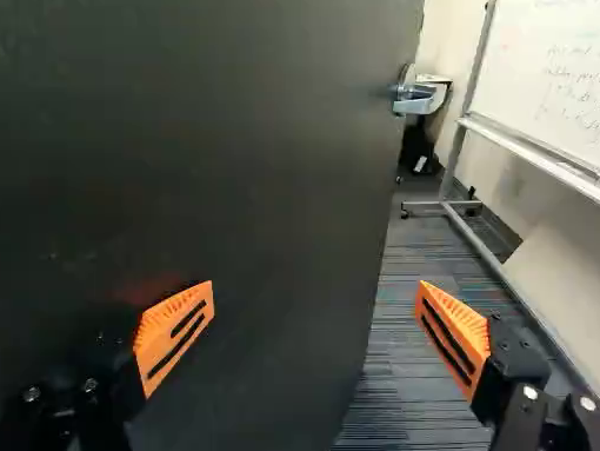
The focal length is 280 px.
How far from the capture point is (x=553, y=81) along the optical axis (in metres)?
1.017

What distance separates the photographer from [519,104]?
3.957 feet

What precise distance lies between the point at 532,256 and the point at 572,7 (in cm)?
97.5

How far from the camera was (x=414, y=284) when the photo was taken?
1.464 metres

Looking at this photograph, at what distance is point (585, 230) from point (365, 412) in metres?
1.080

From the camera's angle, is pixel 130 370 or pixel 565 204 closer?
pixel 130 370

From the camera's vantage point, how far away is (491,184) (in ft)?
6.102

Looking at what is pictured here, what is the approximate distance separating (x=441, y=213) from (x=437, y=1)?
1.956 metres

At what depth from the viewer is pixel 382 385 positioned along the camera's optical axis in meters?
1.051

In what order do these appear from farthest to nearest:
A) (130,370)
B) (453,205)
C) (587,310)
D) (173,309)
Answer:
(453,205)
(587,310)
(173,309)
(130,370)

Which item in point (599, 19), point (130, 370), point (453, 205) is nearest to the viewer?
point (130, 370)

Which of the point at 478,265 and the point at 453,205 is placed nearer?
the point at 478,265

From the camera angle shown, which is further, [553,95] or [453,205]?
[453,205]

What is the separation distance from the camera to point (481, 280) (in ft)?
4.801

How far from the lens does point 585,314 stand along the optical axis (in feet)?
3.330

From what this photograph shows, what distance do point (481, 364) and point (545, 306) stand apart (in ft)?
4.852

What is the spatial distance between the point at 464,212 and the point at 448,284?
79.8cm

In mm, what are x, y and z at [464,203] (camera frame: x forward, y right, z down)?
(1959, 1147, -158)

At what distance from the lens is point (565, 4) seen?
93.0 cm

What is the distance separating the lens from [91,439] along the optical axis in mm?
88

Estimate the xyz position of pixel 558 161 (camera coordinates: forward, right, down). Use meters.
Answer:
(1.023, 0.955, -0.236)

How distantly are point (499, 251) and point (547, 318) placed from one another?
56.6 centimetres

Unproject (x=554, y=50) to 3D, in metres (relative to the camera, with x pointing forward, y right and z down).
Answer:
(1.002, 0.930, -0.641)
